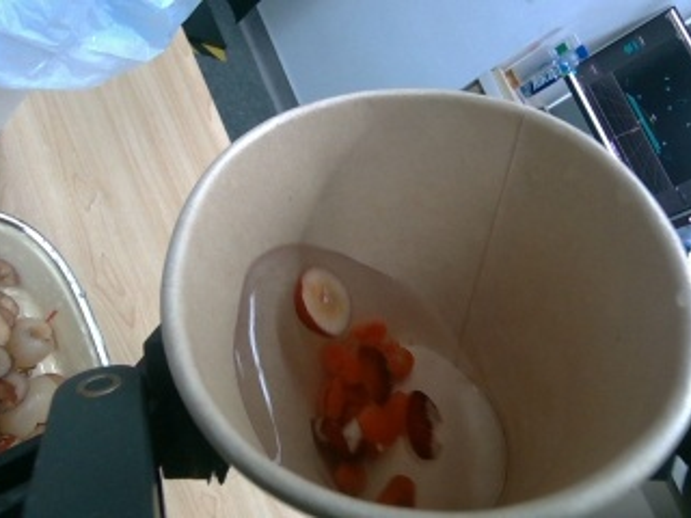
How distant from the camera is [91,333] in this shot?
0.690 ft

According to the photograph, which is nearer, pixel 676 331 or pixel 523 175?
pixel 676 331

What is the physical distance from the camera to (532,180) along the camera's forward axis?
0.103m

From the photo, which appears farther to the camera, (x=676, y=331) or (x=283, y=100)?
(x=283, y=100)

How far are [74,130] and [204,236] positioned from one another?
38.2cm

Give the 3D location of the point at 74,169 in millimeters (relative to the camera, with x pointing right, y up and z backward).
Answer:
(-215, 71, -377)

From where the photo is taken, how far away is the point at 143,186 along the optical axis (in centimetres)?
42.1

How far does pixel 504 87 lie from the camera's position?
132.8 centimetres

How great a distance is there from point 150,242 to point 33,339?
20.9 centimetres

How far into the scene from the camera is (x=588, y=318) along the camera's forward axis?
92 mm

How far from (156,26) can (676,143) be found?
5.646ft

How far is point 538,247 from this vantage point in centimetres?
10.9

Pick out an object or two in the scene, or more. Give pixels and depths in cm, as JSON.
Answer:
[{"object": "paper cup", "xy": [551, 268], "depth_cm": 10.5}]

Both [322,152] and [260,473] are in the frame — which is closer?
[260,473]

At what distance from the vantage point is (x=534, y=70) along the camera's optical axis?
1371mm

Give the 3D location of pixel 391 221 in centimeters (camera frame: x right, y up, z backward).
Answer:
(1.3, 1.1, -13.3)

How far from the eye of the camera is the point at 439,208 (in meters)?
0.127

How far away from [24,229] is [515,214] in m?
0.202
